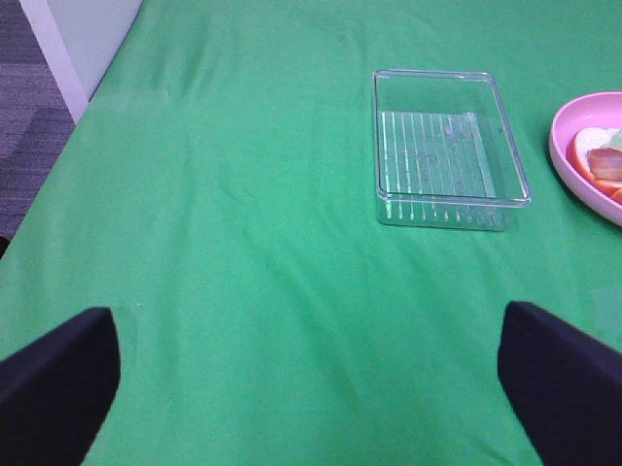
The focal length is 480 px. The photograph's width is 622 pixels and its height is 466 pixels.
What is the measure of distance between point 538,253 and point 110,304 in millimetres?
378

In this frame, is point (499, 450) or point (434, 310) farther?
point (434, 310)

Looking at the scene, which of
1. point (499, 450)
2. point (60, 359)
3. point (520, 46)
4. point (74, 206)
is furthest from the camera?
point (520, 46)

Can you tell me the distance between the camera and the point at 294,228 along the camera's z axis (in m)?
0.453

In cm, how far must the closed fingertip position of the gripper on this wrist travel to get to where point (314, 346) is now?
26.9

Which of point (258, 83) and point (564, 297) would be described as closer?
point (564, 297)

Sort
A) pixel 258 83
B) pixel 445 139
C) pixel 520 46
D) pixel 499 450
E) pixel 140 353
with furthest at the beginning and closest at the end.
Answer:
pixel 520 46 → pixel 258 83 → pixel 445 139 → pixel 140 353 → pixel 499 450

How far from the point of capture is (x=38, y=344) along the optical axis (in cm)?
9.6

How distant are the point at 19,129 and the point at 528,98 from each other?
1.632 m

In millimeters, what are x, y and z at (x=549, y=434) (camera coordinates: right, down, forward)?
(50, 47, 101)

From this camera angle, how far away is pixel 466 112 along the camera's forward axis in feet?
1.855

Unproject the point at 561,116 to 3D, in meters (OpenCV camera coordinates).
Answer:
(0.274, -0.104, 0.526)

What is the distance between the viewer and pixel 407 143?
0.534m

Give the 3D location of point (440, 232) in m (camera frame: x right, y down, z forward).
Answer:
(0.125, 0.020, 0.455)

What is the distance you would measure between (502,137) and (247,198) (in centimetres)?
26.3

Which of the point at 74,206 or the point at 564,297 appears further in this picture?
the point at 74,206

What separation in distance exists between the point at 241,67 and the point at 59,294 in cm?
35.5

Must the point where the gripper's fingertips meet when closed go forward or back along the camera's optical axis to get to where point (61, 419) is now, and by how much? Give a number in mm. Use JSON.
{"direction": "back", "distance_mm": 26}

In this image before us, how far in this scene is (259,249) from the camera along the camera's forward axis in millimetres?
437

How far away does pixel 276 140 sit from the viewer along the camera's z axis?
0.532 metres

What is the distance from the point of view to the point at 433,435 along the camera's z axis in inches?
13.41

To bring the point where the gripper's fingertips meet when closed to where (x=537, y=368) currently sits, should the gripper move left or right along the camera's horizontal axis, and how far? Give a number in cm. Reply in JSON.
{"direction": "right", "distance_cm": 4.9}

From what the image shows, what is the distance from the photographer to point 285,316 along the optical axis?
395 millimetres

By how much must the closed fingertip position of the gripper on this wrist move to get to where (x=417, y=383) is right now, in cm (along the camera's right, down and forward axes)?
(8.1, 9.8, 24.2)

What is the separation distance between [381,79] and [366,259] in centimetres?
22.7

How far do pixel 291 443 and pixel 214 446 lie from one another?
2.08 inches

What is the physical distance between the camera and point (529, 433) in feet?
0.358
